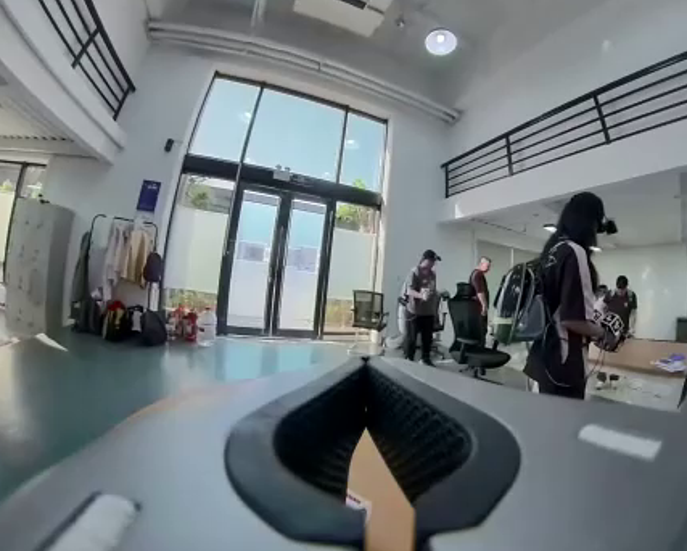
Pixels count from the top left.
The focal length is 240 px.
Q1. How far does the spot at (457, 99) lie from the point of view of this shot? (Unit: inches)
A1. 140.6 in

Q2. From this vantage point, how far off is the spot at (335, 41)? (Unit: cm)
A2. 301.9 cm

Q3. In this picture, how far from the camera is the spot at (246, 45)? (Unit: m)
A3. 2.575 m

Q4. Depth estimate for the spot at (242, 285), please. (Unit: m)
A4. 3.453 m

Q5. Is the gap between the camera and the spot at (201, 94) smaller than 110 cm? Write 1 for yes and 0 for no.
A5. 0

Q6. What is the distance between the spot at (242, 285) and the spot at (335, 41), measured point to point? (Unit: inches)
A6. 171.0 in

